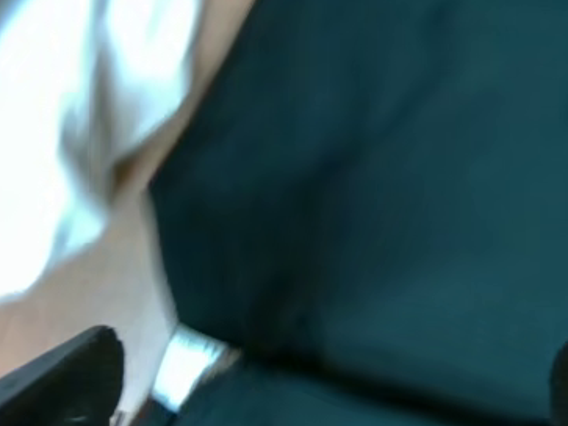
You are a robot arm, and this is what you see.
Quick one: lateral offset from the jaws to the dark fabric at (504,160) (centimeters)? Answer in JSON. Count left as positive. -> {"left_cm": -6.8}
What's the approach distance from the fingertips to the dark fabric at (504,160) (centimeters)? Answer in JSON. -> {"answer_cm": 12.1}
